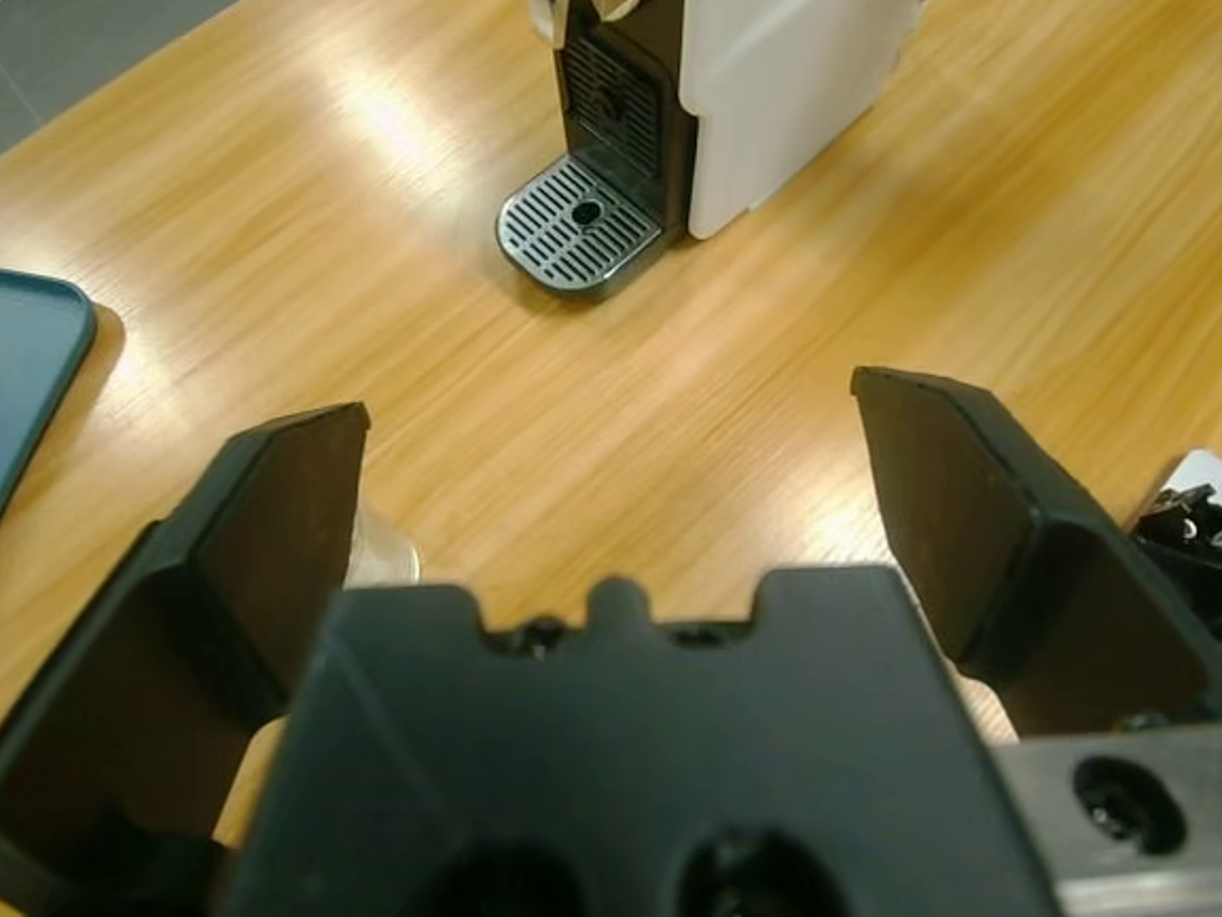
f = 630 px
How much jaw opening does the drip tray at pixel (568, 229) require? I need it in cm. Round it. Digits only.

9

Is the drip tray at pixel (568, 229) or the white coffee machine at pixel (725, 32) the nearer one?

white coffee machine

